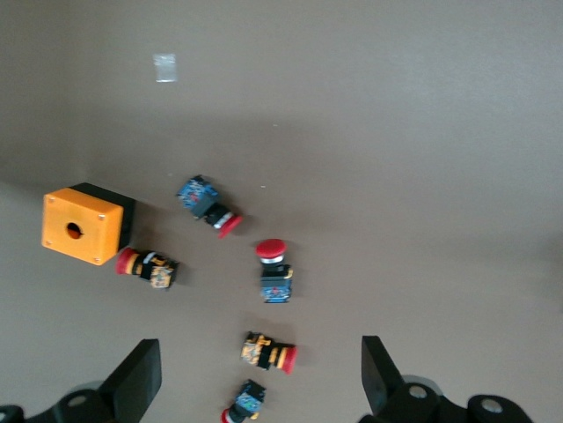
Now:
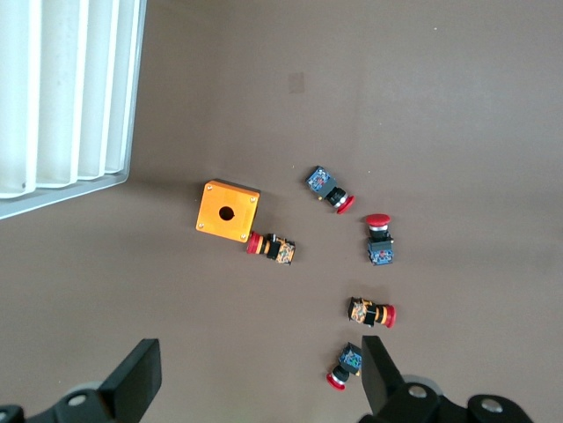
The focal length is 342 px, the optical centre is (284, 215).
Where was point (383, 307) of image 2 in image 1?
[284, 348]
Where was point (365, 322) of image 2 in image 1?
[258, 364]
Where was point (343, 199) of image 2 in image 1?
[223, 220]
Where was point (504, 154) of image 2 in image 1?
[446, 175]
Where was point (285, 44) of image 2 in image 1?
[148, 15]
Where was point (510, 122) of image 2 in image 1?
[456, 130]
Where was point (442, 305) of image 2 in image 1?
[359, 353]
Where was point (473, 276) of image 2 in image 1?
[400, 324]
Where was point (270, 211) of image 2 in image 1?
[148, 224]
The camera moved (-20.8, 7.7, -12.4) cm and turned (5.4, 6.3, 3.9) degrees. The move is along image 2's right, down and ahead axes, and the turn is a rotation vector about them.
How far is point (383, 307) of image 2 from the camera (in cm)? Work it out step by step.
Match in image 1: (284, 348)
Lens distortion: small
With the camera's turn undone = (284, 348) rotated by (-5.4, -6.3, -3.9) degrees = (256, 388)
Disparity in x = 256 - 383 = -127 px
Pixels from centre = 256 - 284 = -28 px
Depth = (focal length * move right - pixels from centre * move ahead) / disparity = (342 * (-20.8) - (-28) * (-12.4)) / (-127) = (-7113.6 - 347.2) / (-127) = -7460.8 / (-127) = 58.7 cm
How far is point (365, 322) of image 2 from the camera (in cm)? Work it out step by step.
Match in image 1: (258, 364)
Lens distortion: small
With the camera's turn undone = (258, 364) rotated by (-5.4, -6.3, -3.9) degrees = (230, 409)
Disparity in x = 230 - 365 = -135 px
Pixels from centre = 230 - 284 = -54 px
Depth = (focal length * move right - pixels from centre * move ahead) / disparity = (342 * (-20.8) - (-54) * (-12.4)) / (-135) = (-7113.6 - 669.6) / (-135) = -7783.2 / (-135) = 57.7 cm
